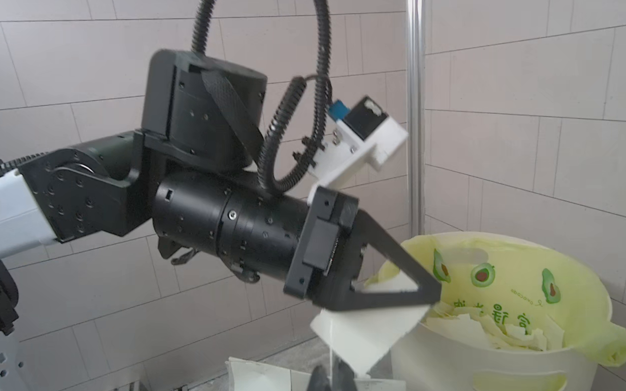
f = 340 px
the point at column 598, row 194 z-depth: 49.4 cm
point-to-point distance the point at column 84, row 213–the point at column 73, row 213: 0.9 cm
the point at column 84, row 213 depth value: 24.2 cm
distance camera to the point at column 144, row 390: 77.2 cm
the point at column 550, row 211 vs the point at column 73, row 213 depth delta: 32.2 cm
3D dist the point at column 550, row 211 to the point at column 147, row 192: 61.9 cm
